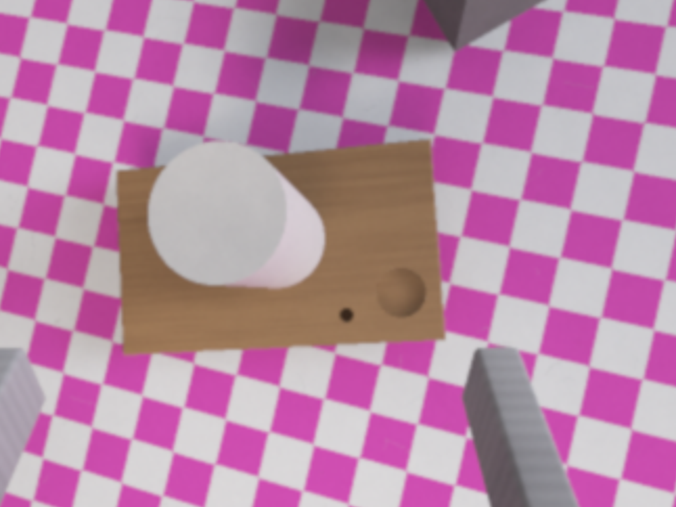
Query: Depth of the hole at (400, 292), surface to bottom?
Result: 0.3cm.
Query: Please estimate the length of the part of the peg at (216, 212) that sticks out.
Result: 6.5cm.
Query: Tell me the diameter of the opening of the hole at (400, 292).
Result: 1.6cm.
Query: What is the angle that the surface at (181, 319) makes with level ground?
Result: 0°.
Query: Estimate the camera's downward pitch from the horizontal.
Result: 83°.
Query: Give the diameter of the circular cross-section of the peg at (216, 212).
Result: 3.3cm.
